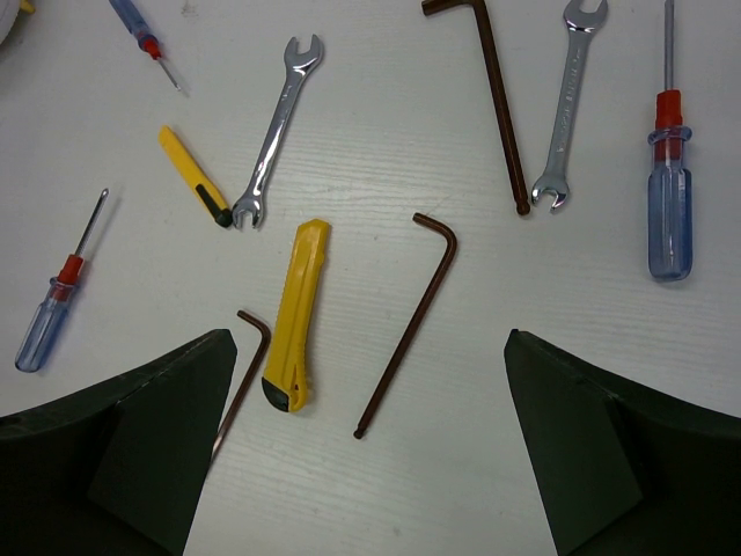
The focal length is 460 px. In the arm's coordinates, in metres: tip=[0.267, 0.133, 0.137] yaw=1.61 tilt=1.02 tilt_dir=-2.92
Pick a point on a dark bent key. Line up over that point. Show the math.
Dark bent key: at (413, 321)
Spot straight below the gripper: (436, 339)
Offset right in the image ≈ -0.013 m
Offset up in the image ≈ 0.011 m
Image right, in the arm's axes = (cos(yaw), sin(yaw)) = (cos(1.61), sin(1.61)) = (-0.039, 0.999)
Image up, in the arm's axes = (-sin(yaw), cos(yaw)) = (-0.999, -0.039)
Move = offset right × image right + offset up × image up = -0.013 × (-0.039, 0.999) + 0.011 × (-0.999, -0.039) = (-0.010, -0.013) m
Goal = tip + move = (0.267, 0.133) + (-0.010, -0.013) = (0.257, 0.120) m
Distance to move = √((-0.010)² + (-0.013)²) = 0.016 m
Lined up before the move (within 0.02 m)? 0.016 < 0.02, so yes
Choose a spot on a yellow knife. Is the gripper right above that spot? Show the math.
Yellow knife: at (295, 314)
Spot straight below the gripper: (436, 339)
Offset right in the image ≈ -0.088 m
Offset up in the image ≈ 0.016 m
Image right, in the arm's axes = (cos(yaw), sin(yaw)) = (cos(1.61), sin(1.61)) = (-0.039, 0.999)
Image up, in the arm's axes = (-sin(yaw), cos(yaw)) = (-0.999, -0.039)
Move = offset right × image right + offset up × image up = -0.088 × (-0.039, 0.999) + 0.016 × (-0.999, -0.039) = (-0.013, -0.089) m
Goal = tip + move = (0.267, 0.133) + (-0.013, -0.089) = (0.254, 0.044) m
Distance to move = √((-0.013)² + (-0.089)²) = 0.090 m
Lined up (within 0.02 m)? 0.090 ≥ 0.02, so no
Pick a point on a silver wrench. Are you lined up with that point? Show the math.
Silver wrench: at (276, 130)
Spot straight below the gripper: (436, 339)
Offset right in the image ≈ -0.110 m
Offset up in the image ≈ 0.149 m
Image right, in the arm's axes = (cos(yaw), sin(yaw)) = (cos(1.61), sin(1.61)) = (-0.039, 0.999)
Image up, in the arm's axes = (-sin(yaw), cos(yaw)) = (-0.999, -0.039)
Move = offset right × image right + offset up × image up = -0.110 × (-0.039, 0.999) + 0.149 × (-0.999, -0.039) = (-0.145, -0.116) m
Goal = tip + move = (0.267, 0.133) + (-0.145, -0.116) = (0.122, 0.017) m
Distance to move = √((-0.145)² + (-0.116)²) = 0.186 m
Lined up (within 0.02 m)? 0.186 ≥ 0.02, so no
